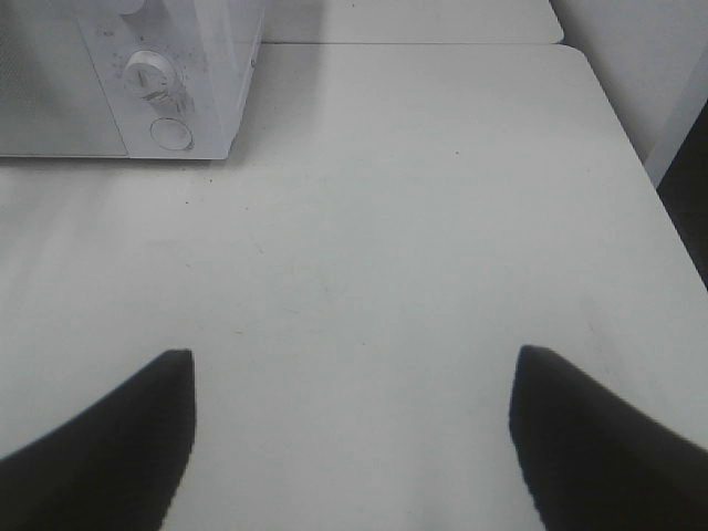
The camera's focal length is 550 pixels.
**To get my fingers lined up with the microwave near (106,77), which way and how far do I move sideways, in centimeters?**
19.4 centimeters to the left

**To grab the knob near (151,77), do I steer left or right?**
left

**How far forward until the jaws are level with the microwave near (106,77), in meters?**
about 0.377 meters

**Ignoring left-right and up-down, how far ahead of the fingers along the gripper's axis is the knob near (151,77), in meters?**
about 0.356 meters

